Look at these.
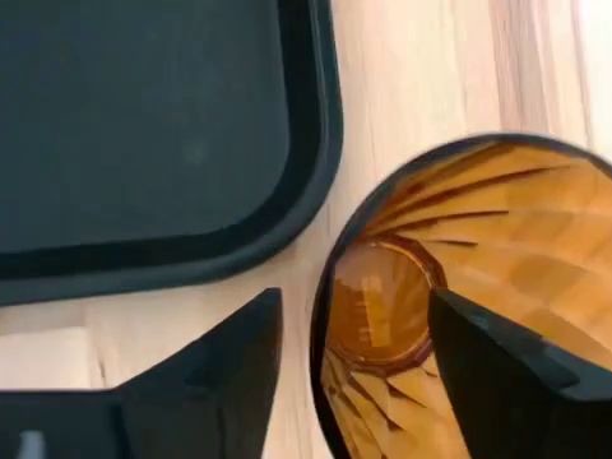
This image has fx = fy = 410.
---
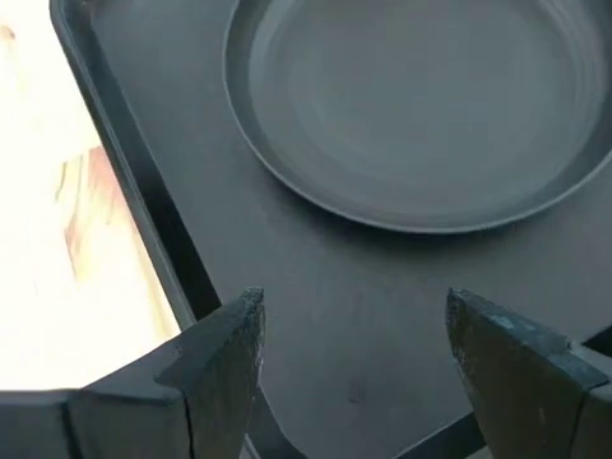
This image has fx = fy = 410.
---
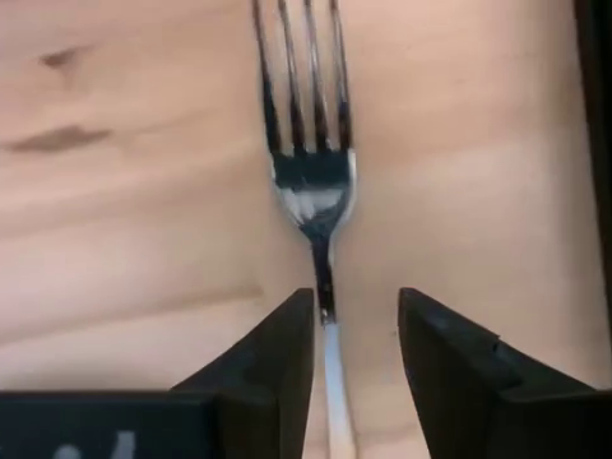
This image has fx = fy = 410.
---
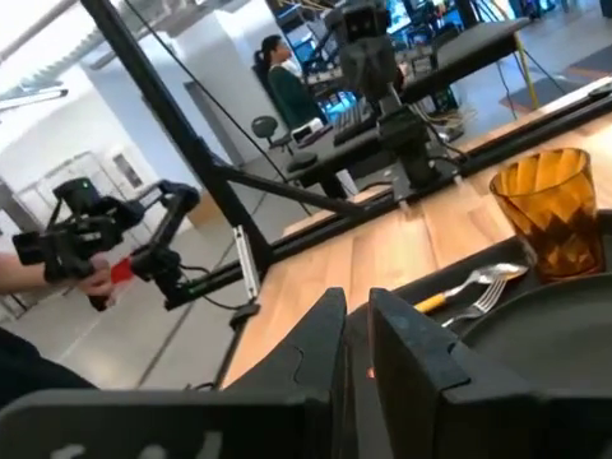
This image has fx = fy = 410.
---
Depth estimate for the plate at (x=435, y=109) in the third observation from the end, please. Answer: 277 millimeters
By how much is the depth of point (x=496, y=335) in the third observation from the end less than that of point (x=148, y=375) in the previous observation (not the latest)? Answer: 49 millimeters
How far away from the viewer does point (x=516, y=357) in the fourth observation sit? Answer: 353 millimeters
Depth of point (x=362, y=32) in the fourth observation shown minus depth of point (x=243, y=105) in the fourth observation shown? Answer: -4974 millimeters
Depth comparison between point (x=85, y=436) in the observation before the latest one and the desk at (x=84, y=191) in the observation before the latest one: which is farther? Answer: The desk at (x=84, y=191) in the observation before the latest one
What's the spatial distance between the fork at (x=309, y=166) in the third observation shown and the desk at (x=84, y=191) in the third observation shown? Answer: 65 millimeters
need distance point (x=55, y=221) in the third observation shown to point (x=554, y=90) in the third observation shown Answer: 144 millimeters
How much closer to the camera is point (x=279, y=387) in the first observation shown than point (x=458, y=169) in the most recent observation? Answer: 573 millimeters
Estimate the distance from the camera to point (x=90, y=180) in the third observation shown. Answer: 120 millimeters
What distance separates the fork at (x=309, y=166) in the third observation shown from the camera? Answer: 112 millimeters
